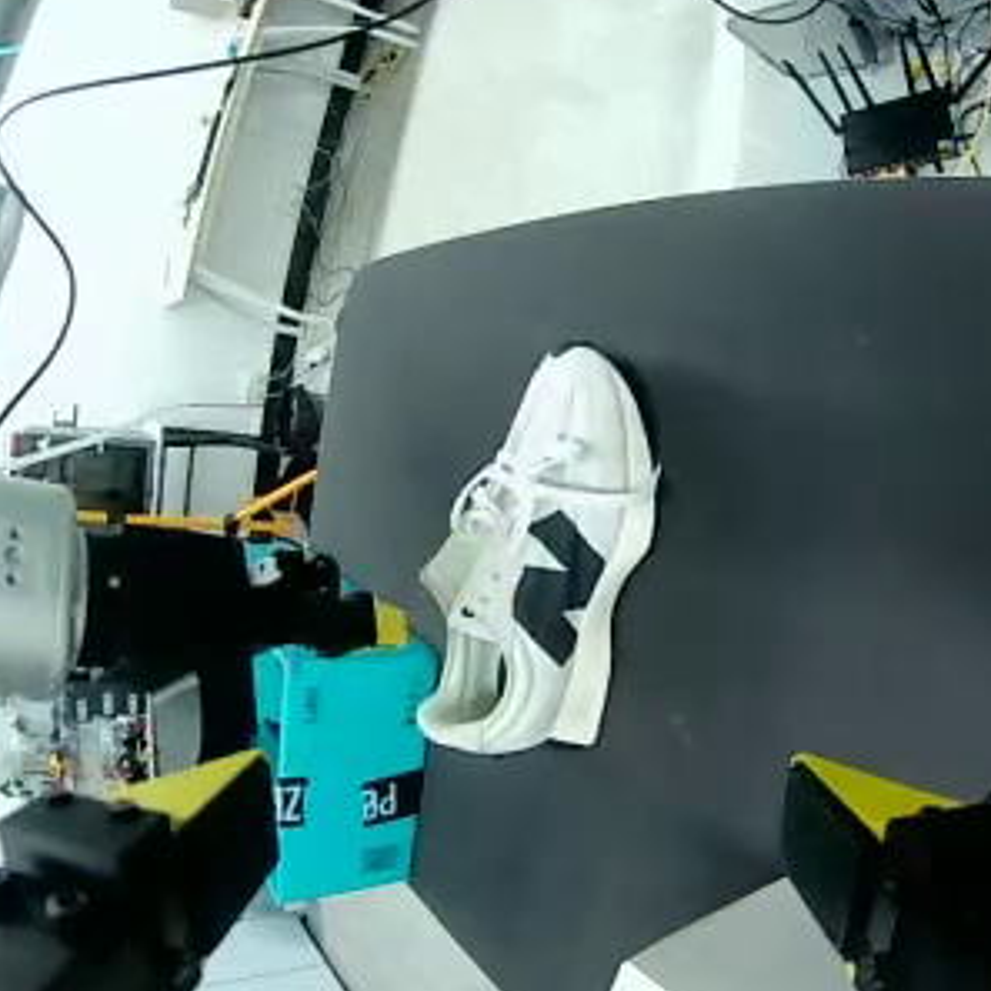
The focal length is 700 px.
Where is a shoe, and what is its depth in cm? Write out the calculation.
Position in the image: (552, 522)
Opposite edges: (482, 753), (595, 352)
Size in pixels = √((595 − 482)² + (753 − 352)²) = 417 px
Physical size ≈ 28.3 cm
Distance from the camera = focal length × physical size ÷ size in pixels = 700 × 28.3 ÷ 417 = 47.5 cm
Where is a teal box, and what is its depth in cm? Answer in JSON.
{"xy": [338, 719], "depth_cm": 61.2}
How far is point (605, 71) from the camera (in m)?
1.668
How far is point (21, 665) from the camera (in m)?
0.214
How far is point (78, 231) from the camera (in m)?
2.525
